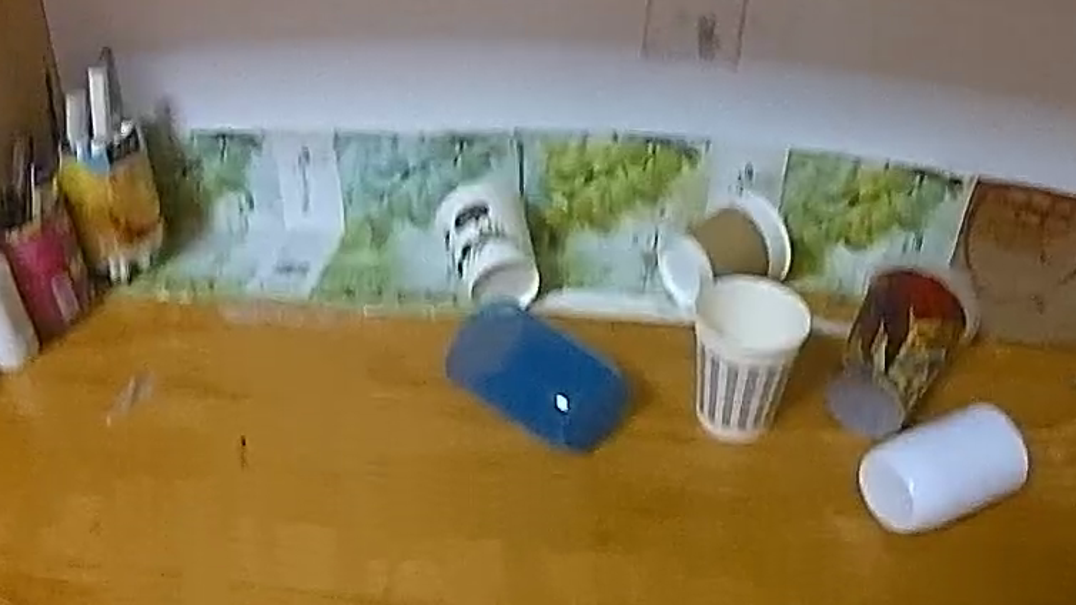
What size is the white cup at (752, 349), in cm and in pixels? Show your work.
Real size ~ 10.1 cm
Edges: (752, 276), (752, 438)
Size in the image = 438 - 276 = 162 px
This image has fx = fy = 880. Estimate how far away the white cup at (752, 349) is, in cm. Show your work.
Depth = focal length * real size / size in the image = 880 * 10.1 / 162 = 54.9 cm
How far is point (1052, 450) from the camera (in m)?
0.557
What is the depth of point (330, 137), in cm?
65.5
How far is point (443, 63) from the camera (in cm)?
61.2
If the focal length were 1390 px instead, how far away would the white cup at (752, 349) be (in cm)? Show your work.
Depth = focal length * real size / size in the image = 1390 * 10.1 / 162 = 86.7 cm
